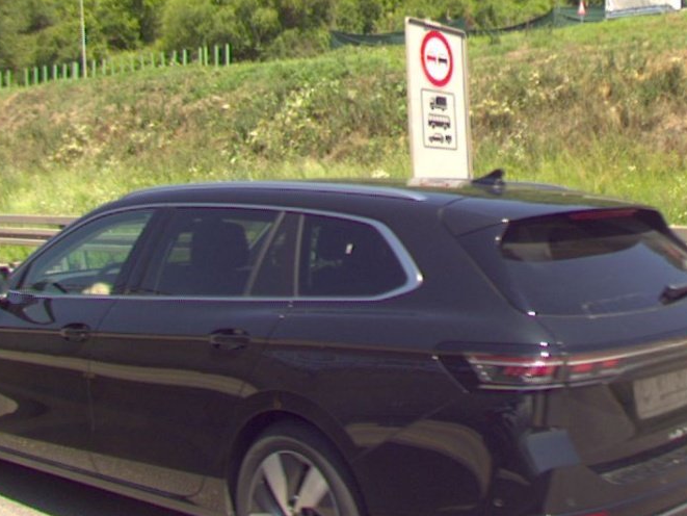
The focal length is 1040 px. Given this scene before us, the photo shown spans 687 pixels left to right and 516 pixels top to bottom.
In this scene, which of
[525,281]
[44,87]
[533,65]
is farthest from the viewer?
[44,87]

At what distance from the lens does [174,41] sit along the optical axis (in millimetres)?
62834

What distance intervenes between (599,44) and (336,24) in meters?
31.1

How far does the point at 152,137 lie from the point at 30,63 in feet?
112

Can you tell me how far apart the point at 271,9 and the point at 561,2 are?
55.3 feet

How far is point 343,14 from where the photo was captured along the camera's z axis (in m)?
62.4

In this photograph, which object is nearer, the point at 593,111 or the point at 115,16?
the point at 593,111

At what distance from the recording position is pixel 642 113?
28.1m

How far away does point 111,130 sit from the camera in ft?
136

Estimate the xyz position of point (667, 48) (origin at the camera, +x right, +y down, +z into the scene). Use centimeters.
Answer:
(1014, -632, 3126)

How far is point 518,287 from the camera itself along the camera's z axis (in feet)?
15.6

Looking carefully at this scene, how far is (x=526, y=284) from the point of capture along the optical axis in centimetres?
468

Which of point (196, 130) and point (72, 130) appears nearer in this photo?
point (196, 130)

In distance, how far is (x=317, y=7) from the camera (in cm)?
6371

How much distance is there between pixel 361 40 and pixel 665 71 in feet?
108

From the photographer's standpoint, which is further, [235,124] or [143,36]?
[143,36]

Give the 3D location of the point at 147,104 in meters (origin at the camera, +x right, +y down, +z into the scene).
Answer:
(-8.12, -6.26, 43.97)

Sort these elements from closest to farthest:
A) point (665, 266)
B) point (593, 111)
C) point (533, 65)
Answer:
point (665, 266), point (593, 111), point (533, 65)

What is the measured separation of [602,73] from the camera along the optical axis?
30.6 metres

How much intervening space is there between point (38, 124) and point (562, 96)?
2516cm

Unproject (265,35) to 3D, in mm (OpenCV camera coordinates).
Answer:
(-4421, -12509, 59981)

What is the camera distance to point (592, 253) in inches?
111

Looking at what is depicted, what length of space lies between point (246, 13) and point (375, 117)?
98.5ft
